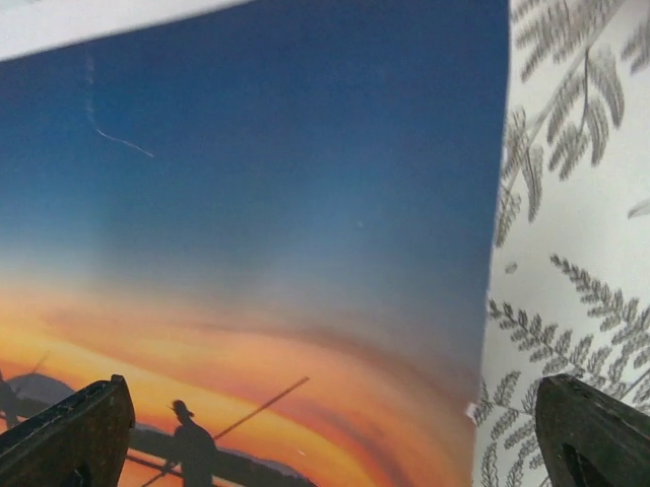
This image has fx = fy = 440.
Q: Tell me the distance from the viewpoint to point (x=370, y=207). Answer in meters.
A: 0.126 meters
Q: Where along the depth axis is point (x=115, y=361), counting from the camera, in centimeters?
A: 18.1 centimeters
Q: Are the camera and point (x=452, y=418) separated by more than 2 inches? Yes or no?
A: Yes
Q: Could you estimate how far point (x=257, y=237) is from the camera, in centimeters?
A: 14.3 centimeters
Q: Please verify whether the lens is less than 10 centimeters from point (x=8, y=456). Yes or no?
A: Yes
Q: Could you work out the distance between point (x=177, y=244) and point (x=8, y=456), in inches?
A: 3.9 inches
